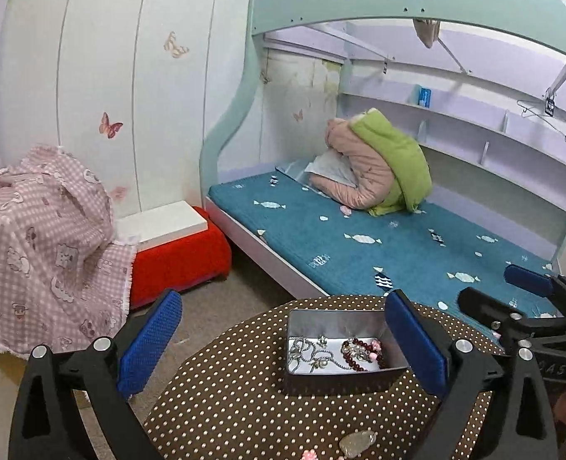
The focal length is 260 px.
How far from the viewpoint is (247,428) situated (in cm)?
22.5

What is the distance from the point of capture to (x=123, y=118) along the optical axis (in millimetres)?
976

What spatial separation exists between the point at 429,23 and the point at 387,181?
2.718 feet

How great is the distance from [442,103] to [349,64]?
0.810m

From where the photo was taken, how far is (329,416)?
0.243 meters

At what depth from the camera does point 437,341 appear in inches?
2.79

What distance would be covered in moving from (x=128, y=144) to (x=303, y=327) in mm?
1214

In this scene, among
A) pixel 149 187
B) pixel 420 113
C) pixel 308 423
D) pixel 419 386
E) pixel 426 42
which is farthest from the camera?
pixel 420 113

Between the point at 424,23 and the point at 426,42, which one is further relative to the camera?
the point at 426,42

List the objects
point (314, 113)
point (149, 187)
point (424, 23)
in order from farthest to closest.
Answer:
point (314, 113), point (149, 187), point (424, 23)

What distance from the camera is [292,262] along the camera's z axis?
984mm

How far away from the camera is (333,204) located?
1401 mm

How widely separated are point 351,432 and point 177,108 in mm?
1410

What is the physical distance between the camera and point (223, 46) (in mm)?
1102

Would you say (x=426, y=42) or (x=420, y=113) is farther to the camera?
(x=420, y=113)

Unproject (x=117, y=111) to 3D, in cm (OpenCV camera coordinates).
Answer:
(-79.7, -55.7, 93.8)

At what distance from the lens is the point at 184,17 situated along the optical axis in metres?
0.881

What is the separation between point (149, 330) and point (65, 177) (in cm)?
99.3

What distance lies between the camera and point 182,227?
3.795 ft

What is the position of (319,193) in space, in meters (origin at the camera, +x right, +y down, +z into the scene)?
(0.220, -0.216, 1.506)

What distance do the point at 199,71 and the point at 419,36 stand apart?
1.063m

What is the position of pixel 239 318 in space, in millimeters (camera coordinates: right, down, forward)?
(-213, 441, 1204)

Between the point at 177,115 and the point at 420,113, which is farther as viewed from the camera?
the point at 420,113
